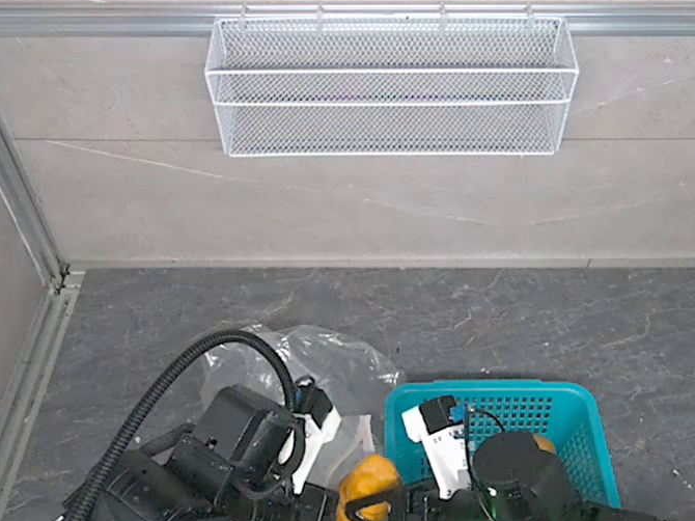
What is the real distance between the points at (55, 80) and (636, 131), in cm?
80.7
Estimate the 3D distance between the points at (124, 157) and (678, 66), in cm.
78.0
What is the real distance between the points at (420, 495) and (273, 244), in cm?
67.5
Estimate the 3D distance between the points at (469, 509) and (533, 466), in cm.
10.3
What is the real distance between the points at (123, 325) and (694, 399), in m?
0.853
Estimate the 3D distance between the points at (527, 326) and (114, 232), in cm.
67.2
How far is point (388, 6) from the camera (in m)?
0.928
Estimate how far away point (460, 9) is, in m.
0.924
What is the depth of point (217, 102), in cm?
89.3
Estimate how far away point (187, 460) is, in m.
0.547
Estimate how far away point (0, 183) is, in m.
1.095
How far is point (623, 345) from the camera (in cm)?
113.8
